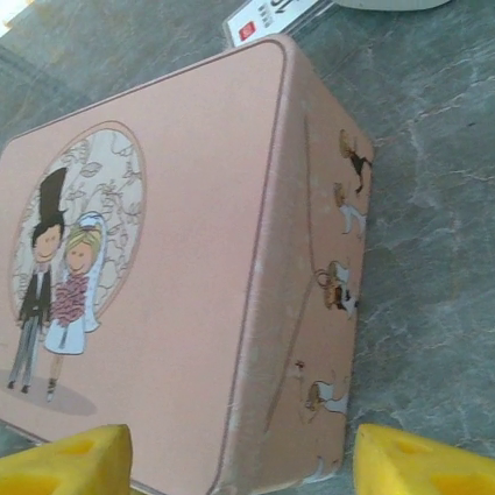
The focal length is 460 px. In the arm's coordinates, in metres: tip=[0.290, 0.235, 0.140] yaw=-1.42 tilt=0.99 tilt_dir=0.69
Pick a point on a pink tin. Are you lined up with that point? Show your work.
Pink tin: pixel (186, 311)
Where the gripper would land, going straight down: (432, 442)
Error right in the image: about -0.057 m
Error up in the image: about 0.047 m
Image right, in the arm's axes = (cos(yaw), sin(yaw)) = (cos(-1.42), sin(-1.42)) = (0.150, -0.989)
Image up, in the arm's axes = (-sin(yaw), cos(yaw)) = (0.989, 0.150)
Move = error right * image right + error up * image up = -0.057 * (0.150, -0.989) + 0.047 * (0.989, 0.150) = (0.038, 0.063) m
Goal = tip + move = (0.290, 0.235) + (0.038, 0.063) = (0.328, 0.298) m
Distance to move = sqrt(0.038^2 + 0.063^2) = 0.074 m
Lined up (within 0.02 m)? 0.074 >= 0.02, so no
